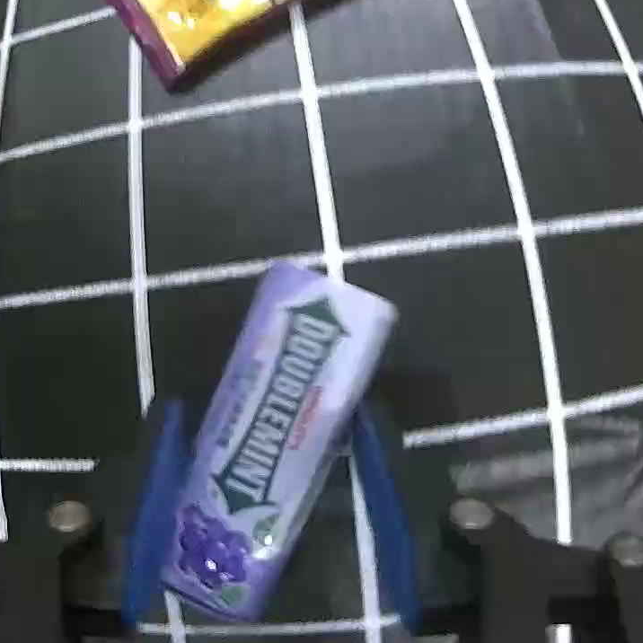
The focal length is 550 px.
is the pale blue packet thinner than 1.5 cm across
no
What's the depth to the pale blue packet? Reply in plain English.
That's 10.5 cm.
